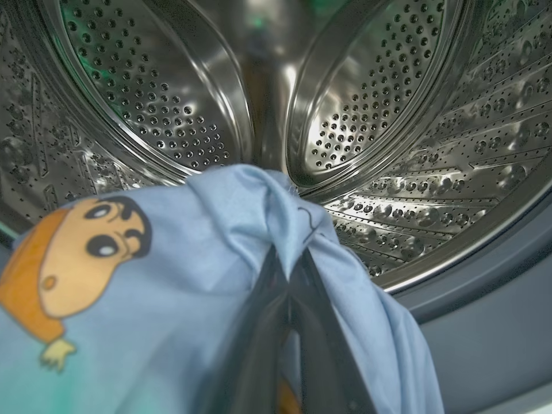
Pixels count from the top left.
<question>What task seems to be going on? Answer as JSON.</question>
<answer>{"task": "moving a cloth item into or out of a washing machine"}</answer>
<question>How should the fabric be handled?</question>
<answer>Grip firmly and avoid snagging it.</answer>
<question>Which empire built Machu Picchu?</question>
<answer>The Inca Empire</answer>
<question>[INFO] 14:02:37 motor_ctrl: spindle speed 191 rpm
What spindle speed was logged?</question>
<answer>The logged spindle speed was 191 rpm.</answer>
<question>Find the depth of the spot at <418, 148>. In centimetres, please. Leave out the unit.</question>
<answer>35.4</answer>
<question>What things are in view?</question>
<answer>A light blue cloth with a cartoon print, dark gripper fingers, and a perforated metal drum with a grey rim.</answer>
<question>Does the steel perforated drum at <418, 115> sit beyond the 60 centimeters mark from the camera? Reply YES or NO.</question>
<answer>NO</answer>
